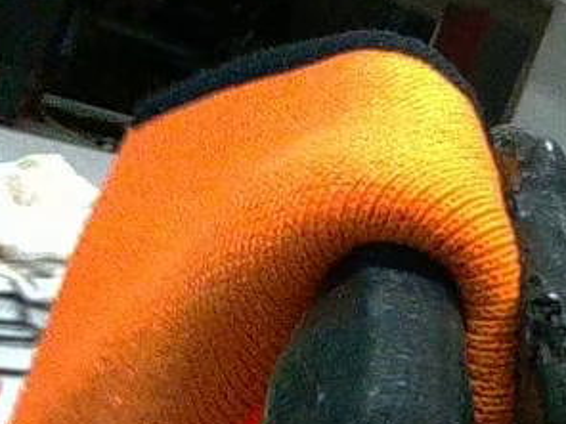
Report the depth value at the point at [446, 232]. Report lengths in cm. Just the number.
6.8

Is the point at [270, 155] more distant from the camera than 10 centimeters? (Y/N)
N

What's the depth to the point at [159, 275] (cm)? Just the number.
8.7

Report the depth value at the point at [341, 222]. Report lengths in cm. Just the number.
7.0

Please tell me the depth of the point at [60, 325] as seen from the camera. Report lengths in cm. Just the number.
10.5

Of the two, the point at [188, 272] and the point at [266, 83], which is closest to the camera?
point at [188, 272]

